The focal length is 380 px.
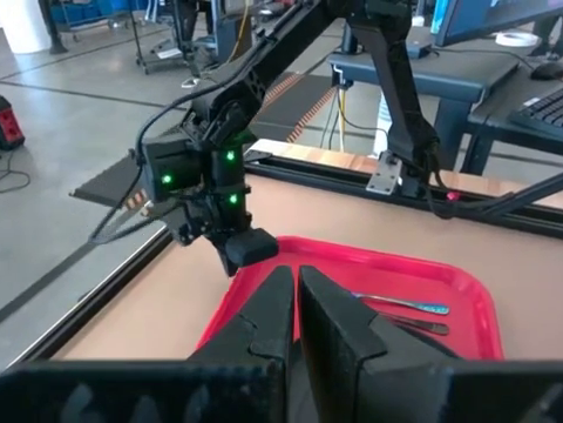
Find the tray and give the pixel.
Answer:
(474, 317)

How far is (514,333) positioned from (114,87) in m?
4.811

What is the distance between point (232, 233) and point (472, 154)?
1.092m

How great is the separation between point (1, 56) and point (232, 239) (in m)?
6.647

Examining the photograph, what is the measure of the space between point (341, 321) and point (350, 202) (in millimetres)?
799

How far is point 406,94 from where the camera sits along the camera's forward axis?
596 millimetres

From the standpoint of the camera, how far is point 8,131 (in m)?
3.131

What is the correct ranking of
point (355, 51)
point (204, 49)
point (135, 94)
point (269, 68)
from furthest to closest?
point (204, 49), point (135, 94), point (355, 51), point (269, 68)

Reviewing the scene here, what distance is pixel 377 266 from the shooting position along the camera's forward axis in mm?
659

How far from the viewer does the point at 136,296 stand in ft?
1.938

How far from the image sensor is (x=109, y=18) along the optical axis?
19.458ft

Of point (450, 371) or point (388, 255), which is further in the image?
point (388, 255)

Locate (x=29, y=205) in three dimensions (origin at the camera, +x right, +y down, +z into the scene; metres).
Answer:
(-1.676, -0.043, 2.424)

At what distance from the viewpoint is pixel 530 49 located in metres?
1.646

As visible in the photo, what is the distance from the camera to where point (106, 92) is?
4310mm

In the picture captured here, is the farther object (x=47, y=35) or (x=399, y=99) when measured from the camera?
(x=47, y=35)

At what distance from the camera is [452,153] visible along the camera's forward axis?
4.269ft

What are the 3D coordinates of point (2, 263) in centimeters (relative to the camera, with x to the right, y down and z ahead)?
(-149.9, 28.1, 194.2)
